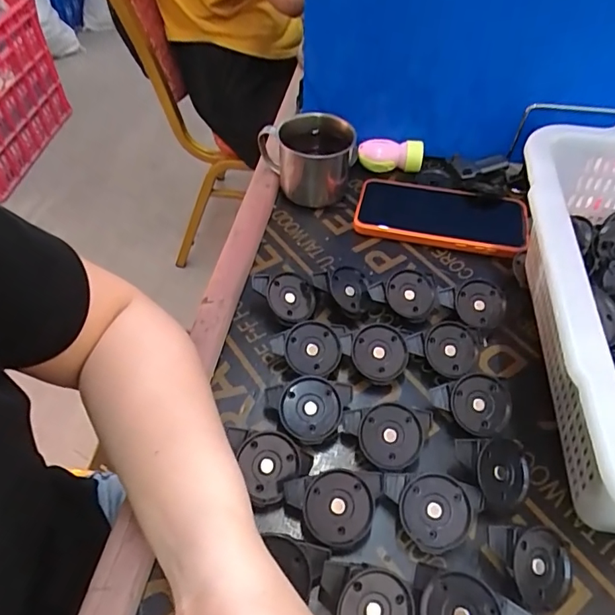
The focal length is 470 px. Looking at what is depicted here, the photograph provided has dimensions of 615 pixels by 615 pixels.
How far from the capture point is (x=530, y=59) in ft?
1.215

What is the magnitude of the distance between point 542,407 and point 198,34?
865 mm

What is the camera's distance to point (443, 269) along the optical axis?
1.426ft

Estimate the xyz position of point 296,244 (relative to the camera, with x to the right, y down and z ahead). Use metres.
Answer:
(-0.010, -0.060, 0.450)

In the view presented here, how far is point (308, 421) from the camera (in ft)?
1.060

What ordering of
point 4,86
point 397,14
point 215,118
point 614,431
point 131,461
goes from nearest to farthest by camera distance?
point 614,431, point 131,461, point 397,14, point 215,118, point 4,86

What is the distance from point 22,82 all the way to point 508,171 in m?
1.691

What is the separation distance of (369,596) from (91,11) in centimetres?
247.8

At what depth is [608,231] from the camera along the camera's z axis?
0.372m

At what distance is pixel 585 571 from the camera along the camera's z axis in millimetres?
281

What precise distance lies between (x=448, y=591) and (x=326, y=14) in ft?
1.365

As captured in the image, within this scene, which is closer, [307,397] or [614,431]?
[614,431]

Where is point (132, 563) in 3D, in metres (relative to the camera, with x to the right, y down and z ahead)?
(-0.099, 0.145, 0.268)

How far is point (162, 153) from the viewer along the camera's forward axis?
1610 mm

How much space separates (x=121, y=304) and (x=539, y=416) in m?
0.310

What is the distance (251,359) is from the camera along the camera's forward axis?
369 millimetres

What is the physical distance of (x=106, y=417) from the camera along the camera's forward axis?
283mm

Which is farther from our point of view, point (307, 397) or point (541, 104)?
point (541, 104)

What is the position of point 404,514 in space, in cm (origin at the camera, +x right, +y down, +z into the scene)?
(5.9, 12.5, 28.6)

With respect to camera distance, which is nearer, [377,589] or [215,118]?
[377,589]

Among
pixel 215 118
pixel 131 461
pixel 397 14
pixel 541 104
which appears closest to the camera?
pixel 131 461

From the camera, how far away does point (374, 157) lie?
0.507 m

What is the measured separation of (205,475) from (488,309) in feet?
0.885
